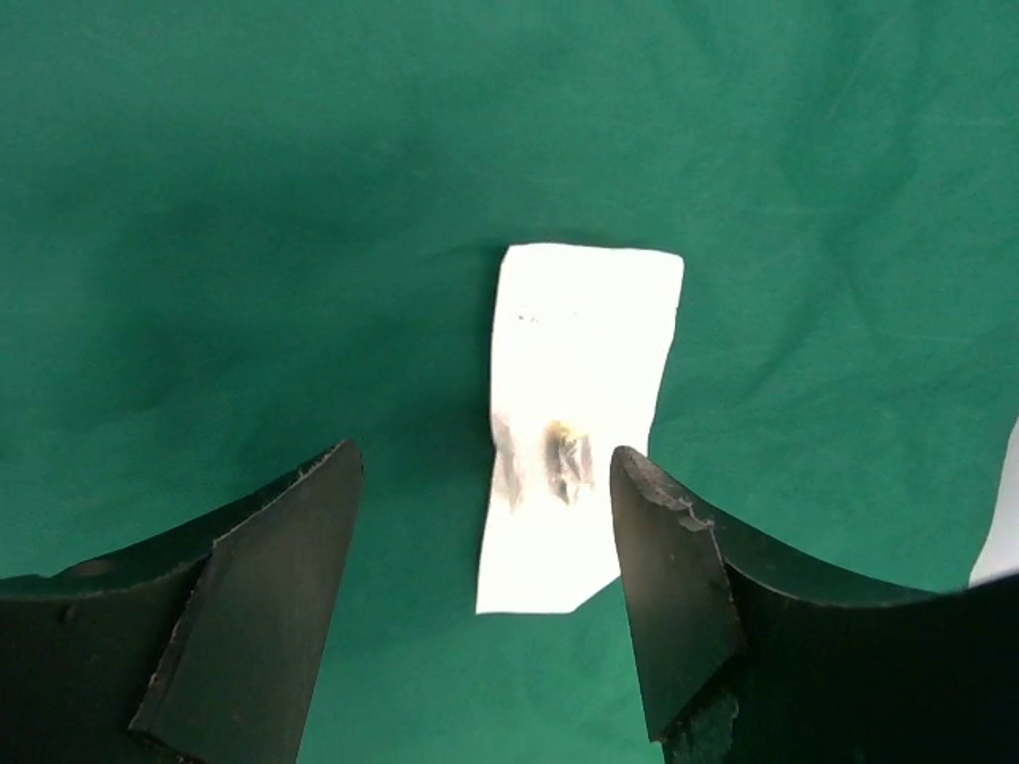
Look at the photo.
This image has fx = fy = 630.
What does the small white packet @ (585, 314) measure across?
Options: 6.7 in | 1.9 in | 3.5 in
1.9 in
Estimate, in the real 3D scene, the distance from the small white packet @ (585, 314) to the green cloth @ (266, 199).
Options: 16.0 in | 3.3 in | 7.3 in | 34.9 in
3.3 in
Is the small white packet @ (585, 314) nearer to the camera than the green cloth, or the other way round?
Options: the small white packet | the green cloth
the green cloth
